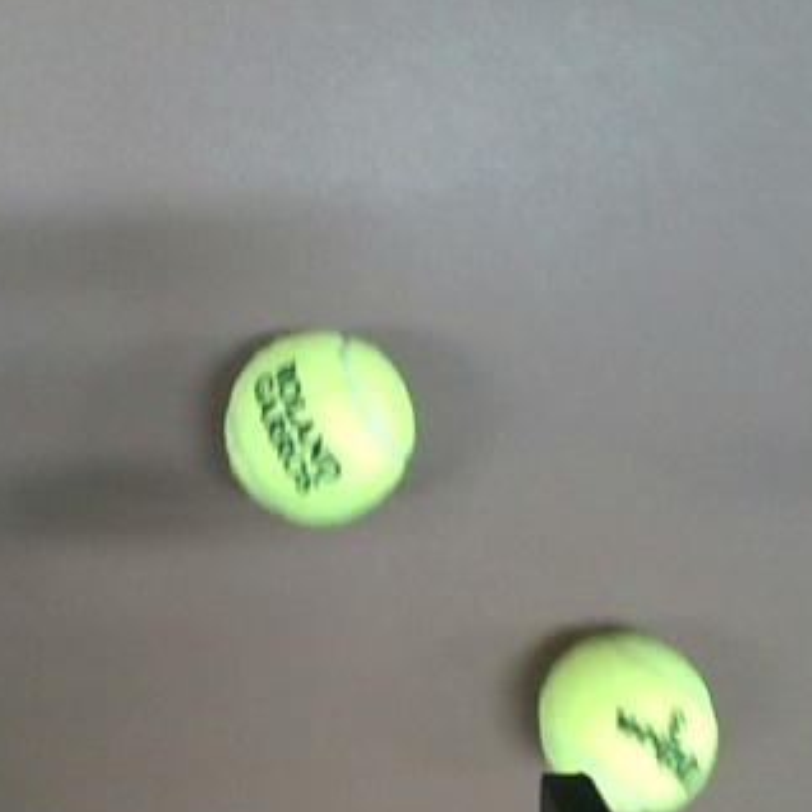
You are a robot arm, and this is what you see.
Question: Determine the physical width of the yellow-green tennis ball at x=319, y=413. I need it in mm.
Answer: 64 mm

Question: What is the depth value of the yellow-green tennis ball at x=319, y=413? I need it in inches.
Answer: 13.0 in

